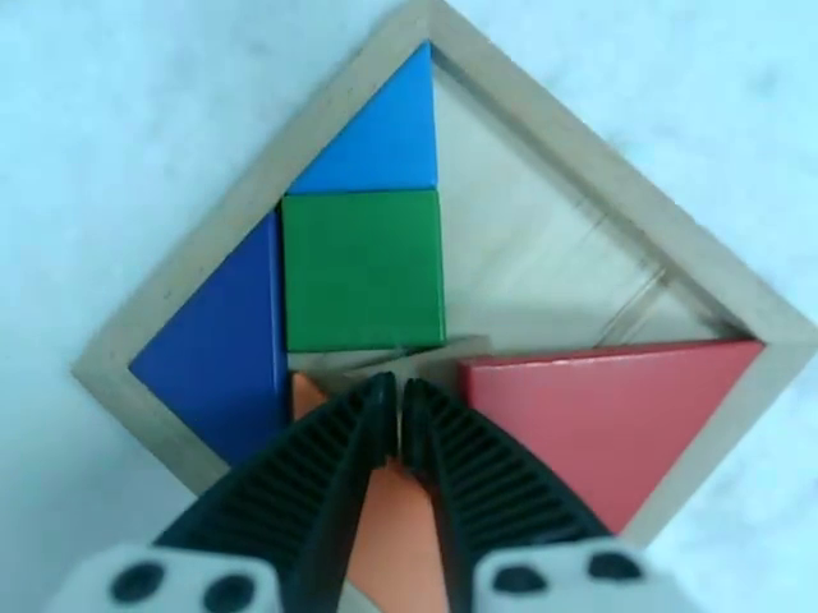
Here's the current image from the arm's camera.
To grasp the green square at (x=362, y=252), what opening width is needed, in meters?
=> That'd be about 0.038 meters.
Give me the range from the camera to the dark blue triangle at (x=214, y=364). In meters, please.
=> 0.144 meters.
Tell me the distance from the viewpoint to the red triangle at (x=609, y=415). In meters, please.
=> 0.135 meters, roughly.
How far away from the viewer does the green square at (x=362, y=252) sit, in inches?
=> Around 5.6 inches.
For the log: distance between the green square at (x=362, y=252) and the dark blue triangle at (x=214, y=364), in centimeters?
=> I get 4.6 centimeters.
